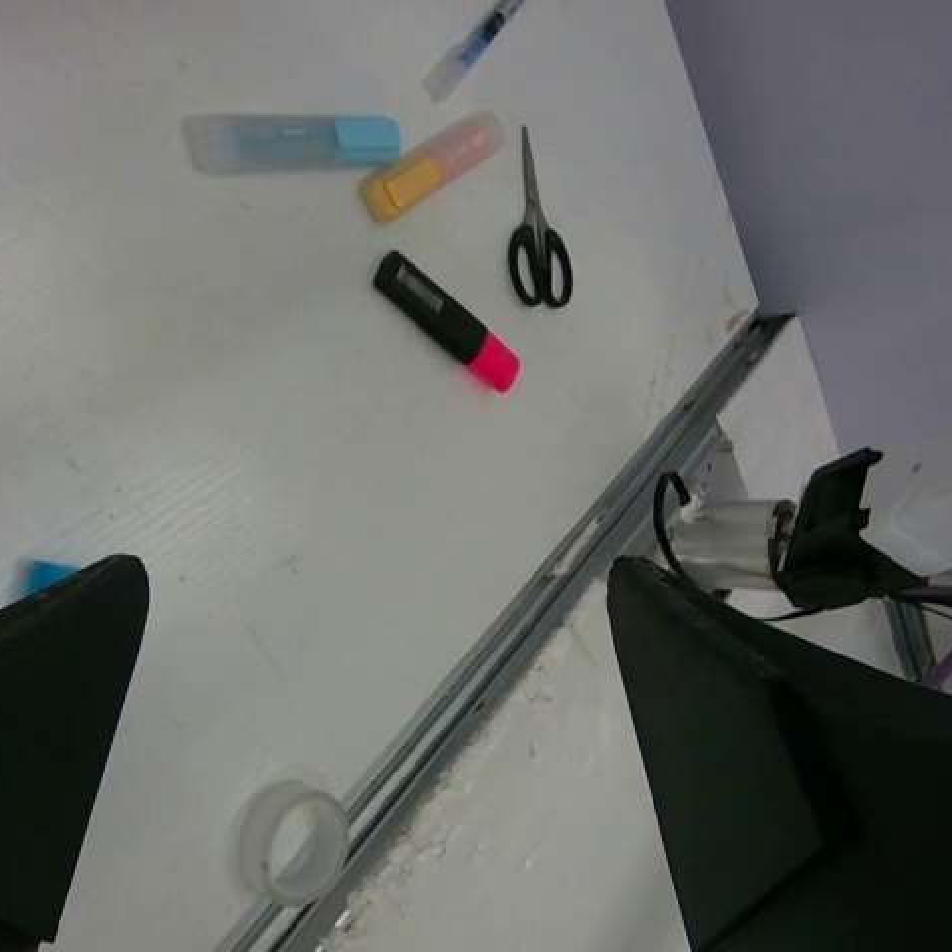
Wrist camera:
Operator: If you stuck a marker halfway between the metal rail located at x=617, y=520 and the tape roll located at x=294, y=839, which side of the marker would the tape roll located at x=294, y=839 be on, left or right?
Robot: left
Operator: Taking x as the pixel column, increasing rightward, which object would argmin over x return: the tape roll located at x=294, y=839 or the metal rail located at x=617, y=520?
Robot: the tape roll
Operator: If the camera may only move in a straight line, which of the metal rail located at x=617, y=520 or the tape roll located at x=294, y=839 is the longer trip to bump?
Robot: the metal rail
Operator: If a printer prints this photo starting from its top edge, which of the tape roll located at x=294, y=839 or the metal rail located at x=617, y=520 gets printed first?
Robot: the metal rail
